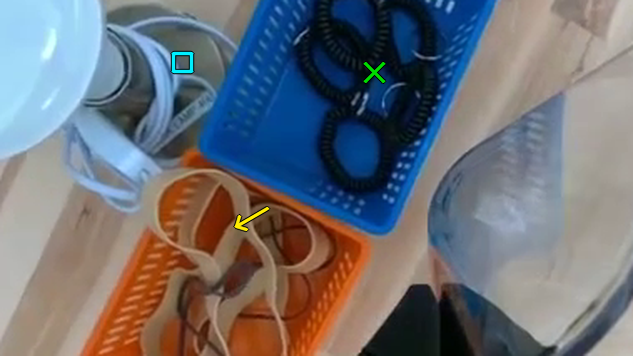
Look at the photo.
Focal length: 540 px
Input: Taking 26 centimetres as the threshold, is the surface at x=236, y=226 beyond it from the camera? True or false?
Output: True
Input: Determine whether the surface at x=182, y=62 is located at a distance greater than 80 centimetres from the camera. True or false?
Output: False
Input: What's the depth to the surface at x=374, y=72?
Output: 34.3 centimetres
